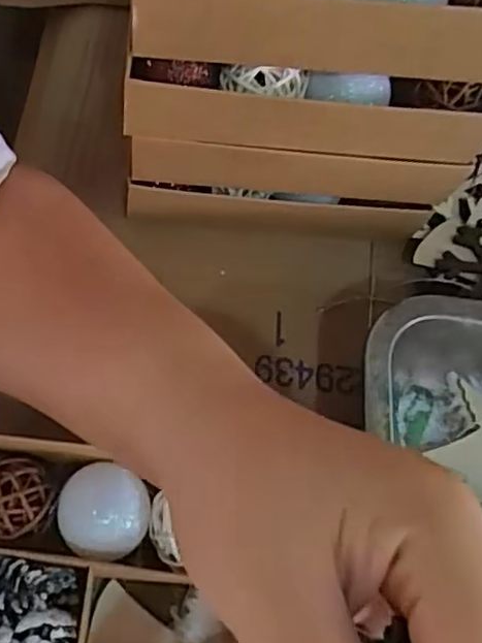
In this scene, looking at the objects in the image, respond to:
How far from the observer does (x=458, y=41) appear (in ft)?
0.80

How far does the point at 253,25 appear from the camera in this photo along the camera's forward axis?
23.3 cm

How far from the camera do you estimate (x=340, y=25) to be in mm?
234

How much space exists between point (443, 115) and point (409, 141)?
0.83 inches

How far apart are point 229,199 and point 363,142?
7.7cm

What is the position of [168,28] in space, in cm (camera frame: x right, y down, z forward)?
(-2.8, -11.3, 23.5)

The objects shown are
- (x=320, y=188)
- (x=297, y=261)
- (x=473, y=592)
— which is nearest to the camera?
(x=473, y=592)

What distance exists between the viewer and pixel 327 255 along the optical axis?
1.208ft

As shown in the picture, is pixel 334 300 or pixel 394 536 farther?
pixel 334 300

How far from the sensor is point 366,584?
5.94 inches

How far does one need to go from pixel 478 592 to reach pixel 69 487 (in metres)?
0.18

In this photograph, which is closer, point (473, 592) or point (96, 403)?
point (473, 592)

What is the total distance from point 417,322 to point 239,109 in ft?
0.42

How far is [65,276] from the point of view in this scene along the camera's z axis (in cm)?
24.0

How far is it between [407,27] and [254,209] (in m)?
0.13

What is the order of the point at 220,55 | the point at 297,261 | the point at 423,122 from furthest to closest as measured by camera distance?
the point at 297,261
the point at 423,122
the point at 220,55

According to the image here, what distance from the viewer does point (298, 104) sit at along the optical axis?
0.26 metres

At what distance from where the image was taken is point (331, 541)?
0.15 meters

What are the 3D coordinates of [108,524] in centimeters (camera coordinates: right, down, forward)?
(-5.4, 8.1, 26.8)

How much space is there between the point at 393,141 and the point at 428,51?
47 millimetres

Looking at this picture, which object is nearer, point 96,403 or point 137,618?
point 96,403

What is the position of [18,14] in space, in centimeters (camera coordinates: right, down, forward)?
(-22.2, -30.6, 59.3)

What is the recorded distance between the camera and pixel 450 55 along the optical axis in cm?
25.1
